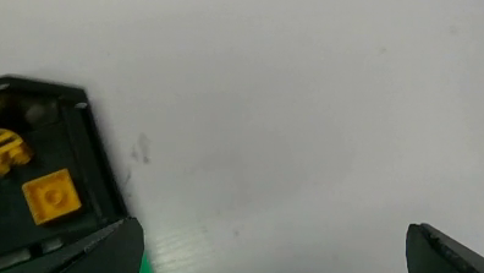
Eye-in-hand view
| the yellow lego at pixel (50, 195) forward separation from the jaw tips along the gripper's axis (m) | 0.127 |
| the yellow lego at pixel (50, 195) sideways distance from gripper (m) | left 0.173 |
